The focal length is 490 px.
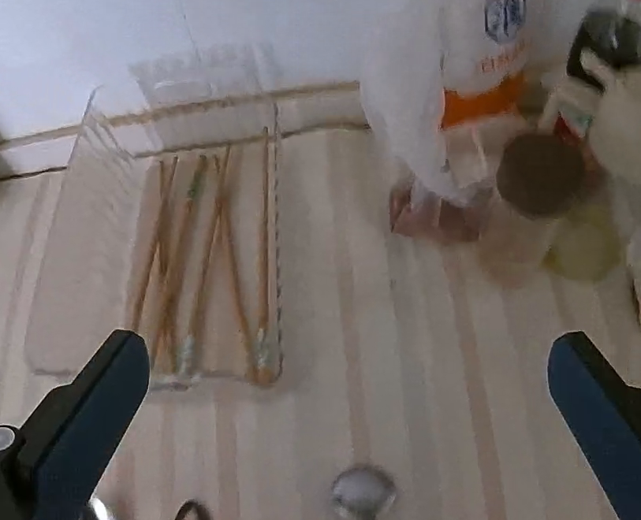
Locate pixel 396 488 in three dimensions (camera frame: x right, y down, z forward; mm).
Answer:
(50, 161, 311)

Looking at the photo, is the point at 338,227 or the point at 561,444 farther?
the point at 338,227

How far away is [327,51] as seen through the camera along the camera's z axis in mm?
396

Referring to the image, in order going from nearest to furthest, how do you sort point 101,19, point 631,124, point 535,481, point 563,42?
point 631,124 → point 535,481 → point 101,19 → point 563,42

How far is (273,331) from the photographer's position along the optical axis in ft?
1.234

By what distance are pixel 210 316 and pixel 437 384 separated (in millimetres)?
186

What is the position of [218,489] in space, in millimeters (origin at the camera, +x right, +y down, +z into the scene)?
(-76, 169, 321)

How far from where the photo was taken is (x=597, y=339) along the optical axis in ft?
1.113

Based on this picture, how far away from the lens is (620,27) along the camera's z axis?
253mm

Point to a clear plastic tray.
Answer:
[66, 261]

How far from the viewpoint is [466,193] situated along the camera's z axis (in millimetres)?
354

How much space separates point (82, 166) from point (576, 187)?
1.174ft

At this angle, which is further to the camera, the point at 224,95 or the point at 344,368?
the point at 224,95

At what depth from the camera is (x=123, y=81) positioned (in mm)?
406

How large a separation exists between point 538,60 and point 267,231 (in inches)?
11.54

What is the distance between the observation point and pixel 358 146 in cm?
45.0

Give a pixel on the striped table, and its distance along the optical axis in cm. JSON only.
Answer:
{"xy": [430, 371], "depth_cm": 34.8}

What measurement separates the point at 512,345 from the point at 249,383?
0.201 m

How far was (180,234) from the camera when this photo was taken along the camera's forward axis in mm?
423
